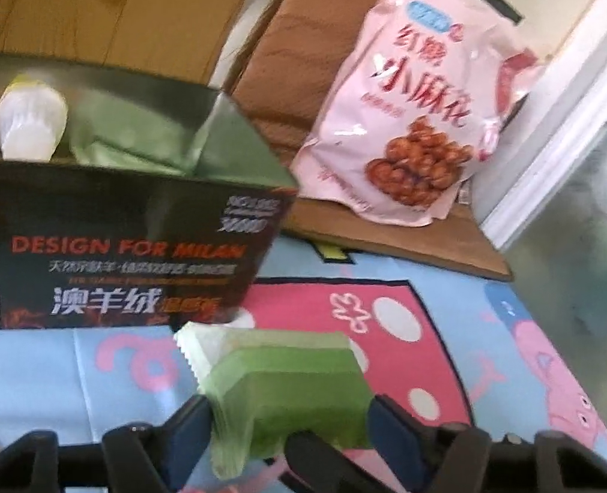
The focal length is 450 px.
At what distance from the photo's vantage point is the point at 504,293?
0.445 m

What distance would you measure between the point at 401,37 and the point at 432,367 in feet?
0.790

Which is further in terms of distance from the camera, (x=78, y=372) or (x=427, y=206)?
(x=427, y=206)

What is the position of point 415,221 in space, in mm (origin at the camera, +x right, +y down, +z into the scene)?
(111, -27, 437)

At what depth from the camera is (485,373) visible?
30.9 centimetres

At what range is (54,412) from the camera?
146mm

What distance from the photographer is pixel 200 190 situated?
16.5 cm

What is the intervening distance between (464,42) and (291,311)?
252mm

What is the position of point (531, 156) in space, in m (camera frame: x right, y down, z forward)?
(0.302, -0.128, 0.537)

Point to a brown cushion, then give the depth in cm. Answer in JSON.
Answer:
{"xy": [287, 39], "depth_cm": 35.3}

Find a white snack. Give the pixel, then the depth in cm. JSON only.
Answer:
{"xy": [30, 120], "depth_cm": 19.7}

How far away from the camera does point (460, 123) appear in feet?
1.182

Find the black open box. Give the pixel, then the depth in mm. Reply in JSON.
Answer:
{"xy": [59, 231], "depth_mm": 146}

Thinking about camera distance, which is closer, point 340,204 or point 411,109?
point 411,109

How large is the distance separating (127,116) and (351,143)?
0.179 m

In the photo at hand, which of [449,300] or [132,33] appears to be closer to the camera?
[132,33]

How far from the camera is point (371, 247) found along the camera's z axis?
13.91 inches

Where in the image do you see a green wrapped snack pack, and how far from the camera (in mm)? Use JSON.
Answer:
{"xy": [287, 387], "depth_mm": 143}

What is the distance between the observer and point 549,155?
516 millimetres

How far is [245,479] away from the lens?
0.541 feet

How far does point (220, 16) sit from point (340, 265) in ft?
0.731

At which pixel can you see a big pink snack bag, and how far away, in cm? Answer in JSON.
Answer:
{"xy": [413, 99], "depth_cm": 33.4}
